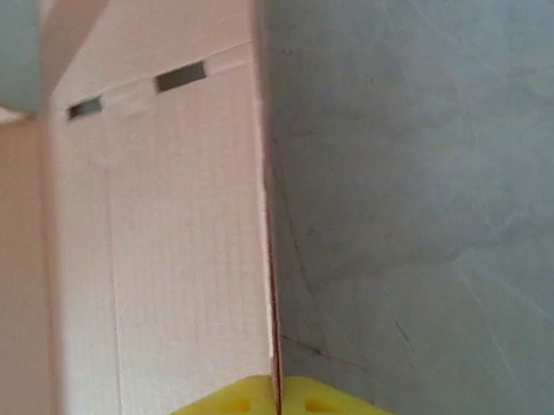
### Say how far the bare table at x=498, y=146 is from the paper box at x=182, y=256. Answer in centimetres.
Just about 8 centimetres.

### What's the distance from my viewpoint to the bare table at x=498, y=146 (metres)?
Somewhere near 0.13 metres.

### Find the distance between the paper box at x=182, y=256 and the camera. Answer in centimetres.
It's roughly 14 centimetres from the lens.

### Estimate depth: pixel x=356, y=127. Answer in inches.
I'd estimate 5 inches.

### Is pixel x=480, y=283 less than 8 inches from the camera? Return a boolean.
true

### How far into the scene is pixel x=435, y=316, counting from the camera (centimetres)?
That's 13 centimetres.

